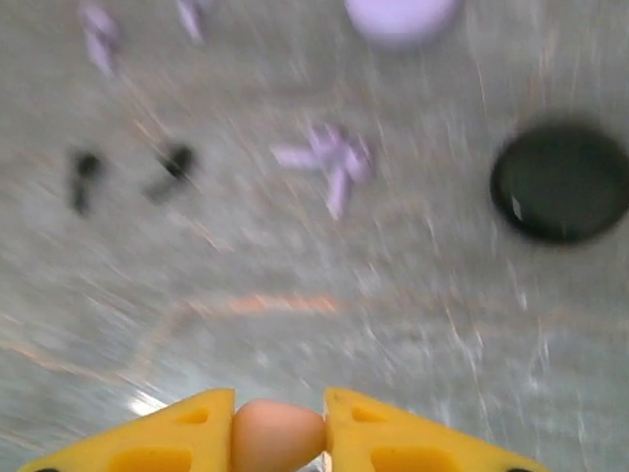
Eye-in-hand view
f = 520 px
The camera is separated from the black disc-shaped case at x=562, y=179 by 19.3 cm.
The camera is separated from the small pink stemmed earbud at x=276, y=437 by 8.6 cm.
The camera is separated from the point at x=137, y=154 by 25.9 cm.
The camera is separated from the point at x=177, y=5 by 26.2 cm.
